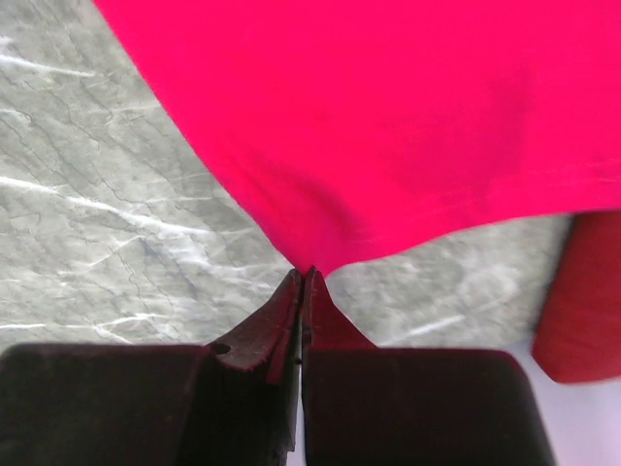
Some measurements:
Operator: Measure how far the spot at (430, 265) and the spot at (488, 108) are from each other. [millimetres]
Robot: 80
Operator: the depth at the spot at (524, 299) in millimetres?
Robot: 215
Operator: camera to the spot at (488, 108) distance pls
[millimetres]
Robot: 140
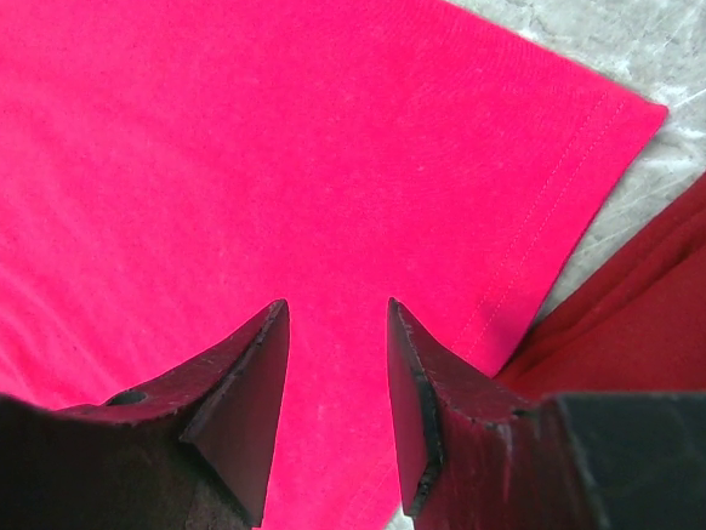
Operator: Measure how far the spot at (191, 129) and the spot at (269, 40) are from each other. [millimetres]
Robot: 59
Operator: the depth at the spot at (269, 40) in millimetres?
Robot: 207
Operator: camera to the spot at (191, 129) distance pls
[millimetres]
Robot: 233
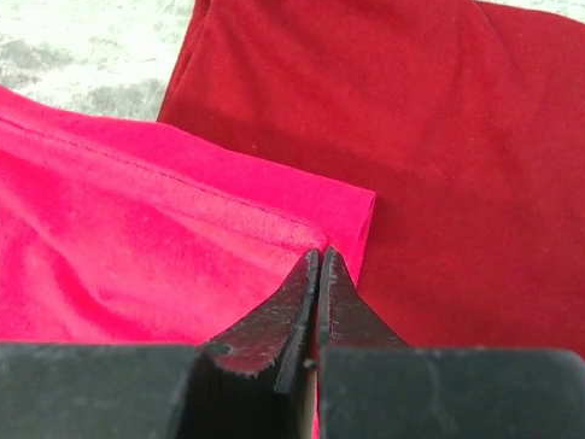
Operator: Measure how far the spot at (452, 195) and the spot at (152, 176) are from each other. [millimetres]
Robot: 142
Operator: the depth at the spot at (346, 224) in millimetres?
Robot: 210
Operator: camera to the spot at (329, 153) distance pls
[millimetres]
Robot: 237
